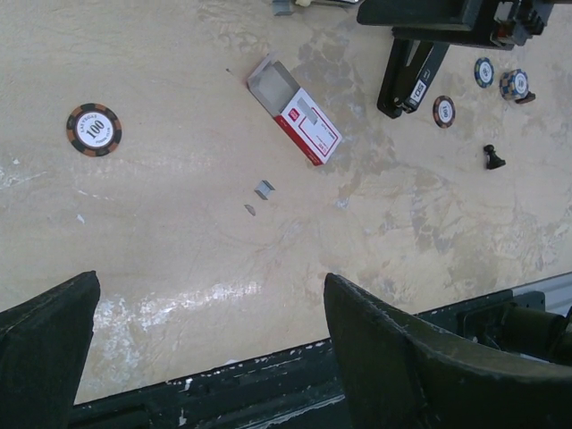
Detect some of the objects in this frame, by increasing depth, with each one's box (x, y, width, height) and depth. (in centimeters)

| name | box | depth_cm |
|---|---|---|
| poker chip | [66, 104, 56, 53] | 28.9 |
| red and white box | [248, 55, 93, 110] | 34.9 |
| small metal piece | [255, 180, 20, 20] | 36.0 |
| poker chip | [433, 96, 23, 33] | 47.0 |
| black chess piece | [484, 145, 22, 25] | 51.0 |
| poker chip | [500, 69, 29, 31] | 51.5 |

